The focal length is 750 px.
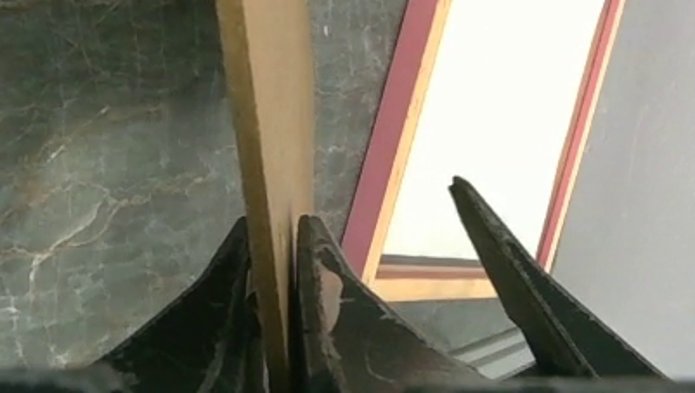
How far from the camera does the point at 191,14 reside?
0.313 m

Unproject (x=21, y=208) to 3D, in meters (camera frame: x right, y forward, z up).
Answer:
(-0.122, 0.273, -0.005)

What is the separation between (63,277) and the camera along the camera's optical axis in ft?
0.974

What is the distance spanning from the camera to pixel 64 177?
0.934ft

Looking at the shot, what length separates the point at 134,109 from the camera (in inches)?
11.93

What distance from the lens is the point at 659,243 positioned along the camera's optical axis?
782mm

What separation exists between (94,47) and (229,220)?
4.75 inches

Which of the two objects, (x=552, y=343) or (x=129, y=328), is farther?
(x=129, y=328)

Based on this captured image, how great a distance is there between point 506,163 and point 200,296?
54.6cm

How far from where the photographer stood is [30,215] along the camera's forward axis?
0.277 m

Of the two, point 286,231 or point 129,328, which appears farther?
point 129,328

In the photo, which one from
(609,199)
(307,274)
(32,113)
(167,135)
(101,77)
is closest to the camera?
(307,274)

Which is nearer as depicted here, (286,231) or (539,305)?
(286,231)

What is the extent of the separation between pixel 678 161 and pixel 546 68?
22.1cm

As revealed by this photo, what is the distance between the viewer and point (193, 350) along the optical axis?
8.4 cm

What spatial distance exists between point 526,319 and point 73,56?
0.185 metres

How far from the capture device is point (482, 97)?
1.819ft

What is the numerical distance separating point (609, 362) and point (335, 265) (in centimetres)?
13.4

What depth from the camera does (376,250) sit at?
45.3 centimetres

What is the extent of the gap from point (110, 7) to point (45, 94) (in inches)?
1.66

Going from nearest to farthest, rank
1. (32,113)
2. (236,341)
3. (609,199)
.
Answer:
1. (236,341)
2. (32,113)
3. (609,199)

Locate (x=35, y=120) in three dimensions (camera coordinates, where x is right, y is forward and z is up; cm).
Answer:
(-11.5, 26.7, 2.8)

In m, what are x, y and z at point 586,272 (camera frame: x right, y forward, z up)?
(0.250, 0.820, -0.079)
